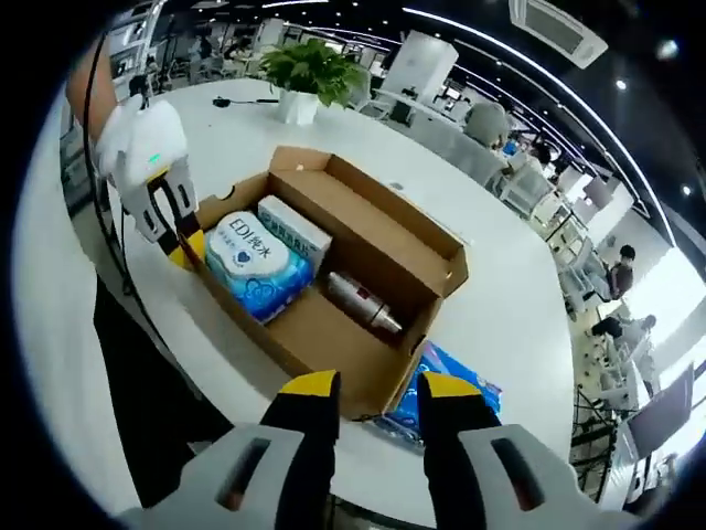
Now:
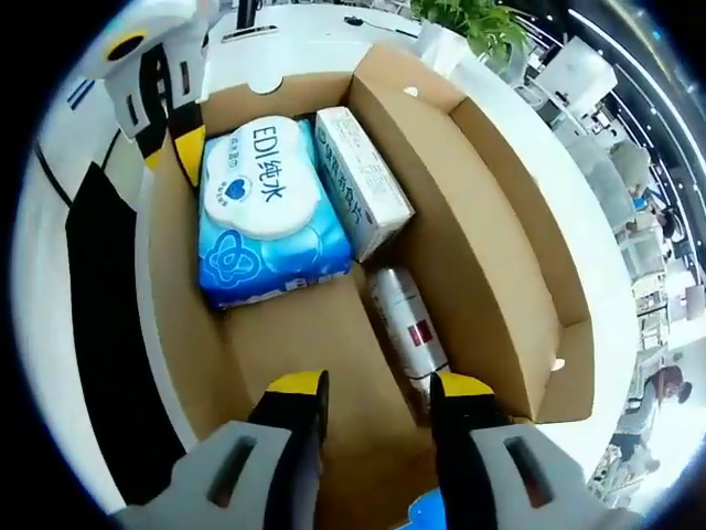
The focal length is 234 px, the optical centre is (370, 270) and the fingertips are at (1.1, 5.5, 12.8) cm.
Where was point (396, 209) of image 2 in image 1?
[324, 239]
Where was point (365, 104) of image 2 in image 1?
[279, 187]
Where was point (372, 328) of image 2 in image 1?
[338, 308]
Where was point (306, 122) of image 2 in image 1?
[250, 211]
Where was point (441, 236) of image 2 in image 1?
[352, 245]
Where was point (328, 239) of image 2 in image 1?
[300, 265]
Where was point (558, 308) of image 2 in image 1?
[439, 252]
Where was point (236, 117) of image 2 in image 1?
[213, 219]
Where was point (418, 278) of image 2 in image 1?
[349, 269]
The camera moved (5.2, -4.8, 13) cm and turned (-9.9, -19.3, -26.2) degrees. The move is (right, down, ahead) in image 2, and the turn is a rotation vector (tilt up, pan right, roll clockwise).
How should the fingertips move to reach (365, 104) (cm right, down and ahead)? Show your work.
Same point in image 1: (279, 187)
Lens distortion: too large to triangulate
Depth ≈ 15.1 cm
Right of the camera ≈ -0.4 cm
Down from the camera ≈ -13.2 cm
Offset = (right, down, depth) − fingertips = (-0.4, -13.2, 15.1) − (1.1, 5.5, 12.8) = (-1.5, -18.7, 2.3) cm
Between the fingers? no
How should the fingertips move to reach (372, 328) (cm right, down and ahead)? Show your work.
Same point in image 1: (338, 308)
Lens distortion: small
Corrected for the turn = (338, 308) rotated by (9.9, 19.3, 26.2) degrees = (411, 268)
Shift in y = 268 − 328 = -60 px
Pixels from centre = 268 − 270 = -2 px
Depth = (focal length × move down − pixels from centre × move ahead) ÷ shift = (234 × (-4.8) − (-2) × 13) ÷ (-60) = (-1123.2 − (-26)) ÷ (-60) = -1097.2 ÷ (-60) = 18.3 cm
Right of the camera = (x − centre x) × depth ÷ focal length = (372 − 370) × 18.3 ÷ 234 = 0.2 cm
Down from the camera = (y − centre y) × depth ÷ focal length = (328 − 270) × 18.3 ÷ 234 = 4.5 cm
Offset = (right, down, depth) − fingertips = (0.2, 4.5, 18.3) − (1.1, 5.5, 12.8) = (-0.9, -1.0, 5.5) cm
Between the fingers? no
